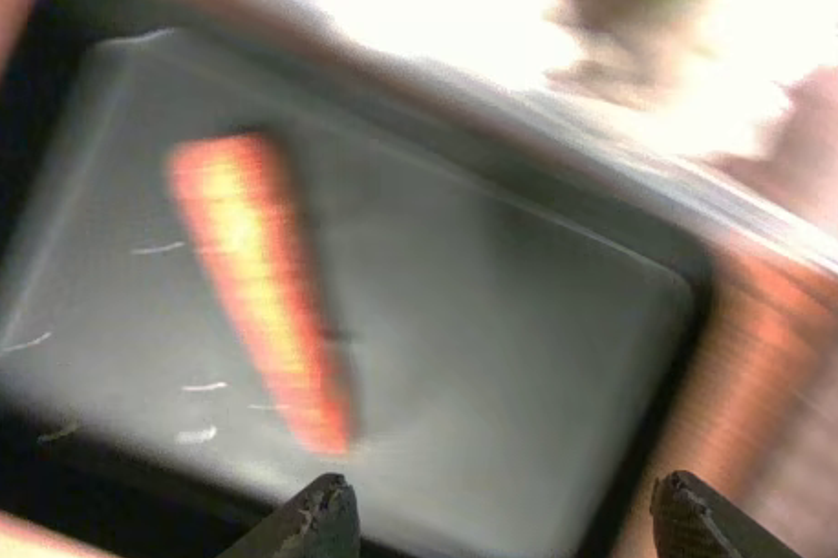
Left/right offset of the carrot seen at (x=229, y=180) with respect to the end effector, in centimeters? Left: 9.7 cm
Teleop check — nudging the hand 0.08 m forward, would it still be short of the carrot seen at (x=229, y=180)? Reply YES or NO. YES
